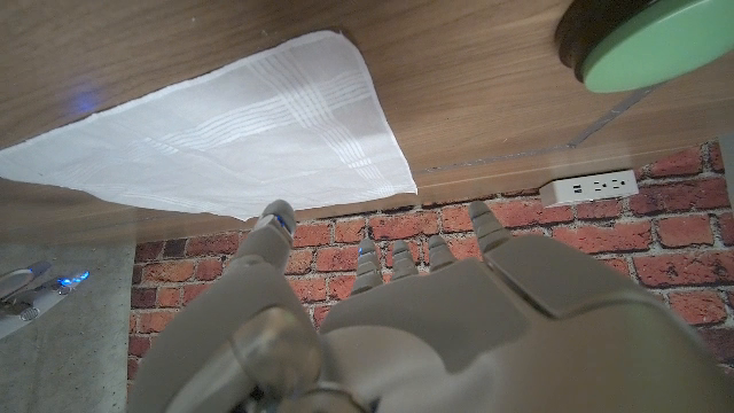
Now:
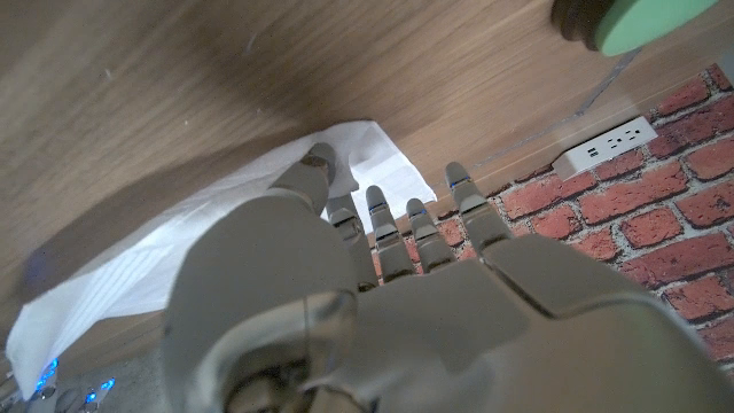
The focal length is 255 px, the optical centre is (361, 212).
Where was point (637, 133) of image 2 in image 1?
[621, 184]
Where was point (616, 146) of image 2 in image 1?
[600, 190]
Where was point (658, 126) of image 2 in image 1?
[645, 185]
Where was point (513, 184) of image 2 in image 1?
[499, 196]
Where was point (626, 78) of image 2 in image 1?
[622, 125]
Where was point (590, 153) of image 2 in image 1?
[574, 189]
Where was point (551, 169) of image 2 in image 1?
[537, 193]
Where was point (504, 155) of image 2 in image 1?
[494, 163]
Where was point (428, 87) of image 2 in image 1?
[429, 66]
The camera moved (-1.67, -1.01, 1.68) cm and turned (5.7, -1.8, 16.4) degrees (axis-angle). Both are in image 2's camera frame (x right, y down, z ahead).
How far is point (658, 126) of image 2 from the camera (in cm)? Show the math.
Same point in image 1: (645, 185)
Lens distortion: small
With the camera's turn undone = (645, 185) rotated by (-5.7, 1.8, -16.4) degrees = (641, 128)
Shift in x = 641 − 658 = -17 px
Pixels from centre = 641 − 361 = 280 px
Depth = (focal length × move right − pixels from centre × move ahead) ÷ shift = (255 × (-1.67) − 280 × 1.68) ÷ (-17) = (-425.85 − 470.4) ÷ (-17) = -896.25 ÷ (-17) = 52.7 cm
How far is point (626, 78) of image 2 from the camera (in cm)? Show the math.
Same point in image 1: (622, 125)
Lens distortion: small, but non-square pixels can throw off triangulation
Depth ≈ 28.7 cm
